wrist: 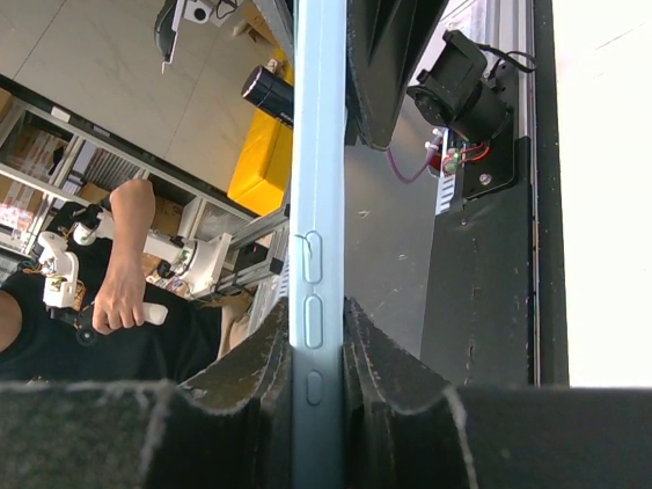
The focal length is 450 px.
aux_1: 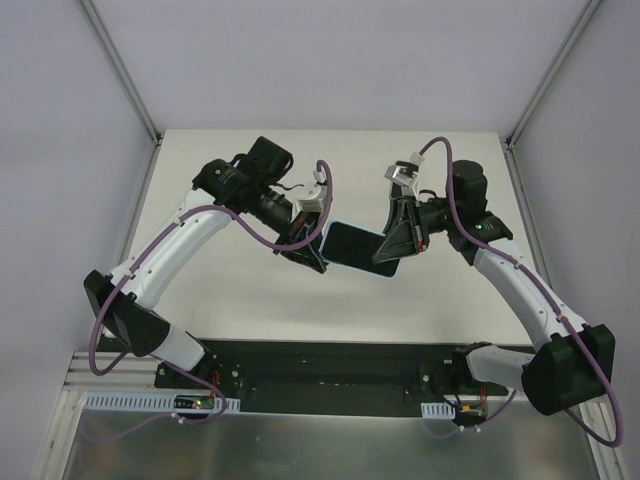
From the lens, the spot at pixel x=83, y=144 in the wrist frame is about 2.48 meters away.
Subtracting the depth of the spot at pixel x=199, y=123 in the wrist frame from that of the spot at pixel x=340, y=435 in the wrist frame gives -2.67 meters.
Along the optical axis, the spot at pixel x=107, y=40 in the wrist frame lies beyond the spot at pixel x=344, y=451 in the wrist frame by 2.39 meters.
